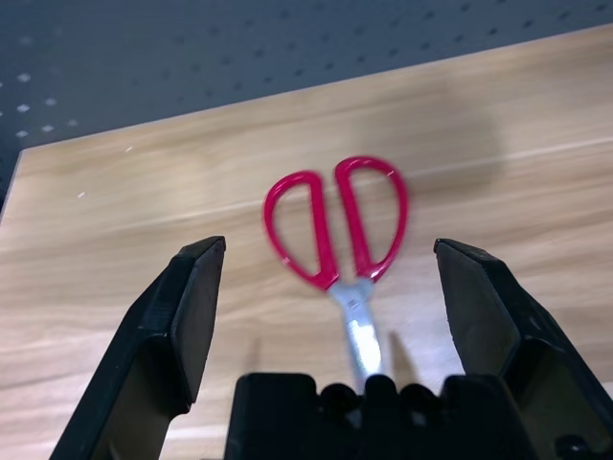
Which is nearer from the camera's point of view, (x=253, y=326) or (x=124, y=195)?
(x=253, y=326)

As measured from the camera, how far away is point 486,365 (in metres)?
0.091

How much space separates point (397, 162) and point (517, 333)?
0.187 meters

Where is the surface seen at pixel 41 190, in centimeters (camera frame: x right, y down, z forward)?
(-21.4, -3.3, 30.6)

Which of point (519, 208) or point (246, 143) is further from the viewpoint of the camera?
point (246, 143)

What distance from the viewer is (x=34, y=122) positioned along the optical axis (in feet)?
0.956

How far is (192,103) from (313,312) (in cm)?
18.7

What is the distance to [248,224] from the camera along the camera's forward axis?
10.04 inches

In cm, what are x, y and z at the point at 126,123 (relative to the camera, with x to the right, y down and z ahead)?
(-14.2, -8.6, 30.2)

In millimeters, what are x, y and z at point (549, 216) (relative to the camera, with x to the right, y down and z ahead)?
(140, -8, 215)

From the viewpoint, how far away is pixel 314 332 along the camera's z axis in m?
0.215

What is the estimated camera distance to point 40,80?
0.848ft

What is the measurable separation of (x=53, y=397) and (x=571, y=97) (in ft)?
1.237

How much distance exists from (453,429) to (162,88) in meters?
0.287

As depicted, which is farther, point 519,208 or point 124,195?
point 124,195

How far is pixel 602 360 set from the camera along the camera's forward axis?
179mm

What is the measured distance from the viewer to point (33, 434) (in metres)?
0.221

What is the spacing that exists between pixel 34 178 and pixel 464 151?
33.5 centimetres

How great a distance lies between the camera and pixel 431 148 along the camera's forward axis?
25.1 cm

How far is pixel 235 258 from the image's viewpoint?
0.808 feet

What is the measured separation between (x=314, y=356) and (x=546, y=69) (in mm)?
245
